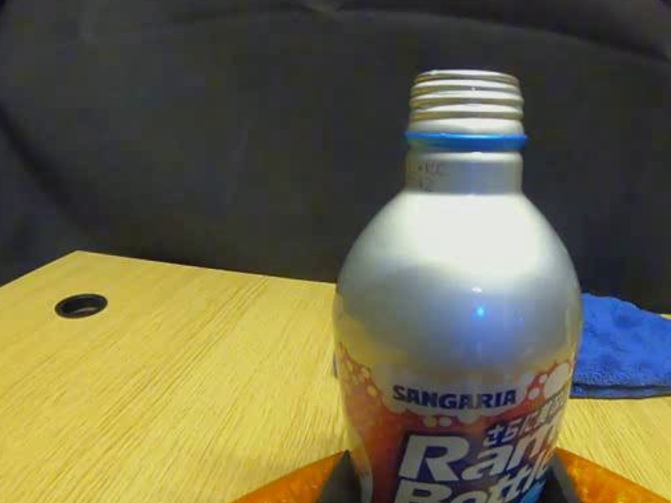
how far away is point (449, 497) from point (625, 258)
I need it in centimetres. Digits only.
36.8

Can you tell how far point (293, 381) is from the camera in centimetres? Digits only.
25.7

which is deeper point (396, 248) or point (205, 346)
point (205, 346)

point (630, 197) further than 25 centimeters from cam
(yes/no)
Yes.

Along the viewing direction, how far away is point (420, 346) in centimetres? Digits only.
7.7

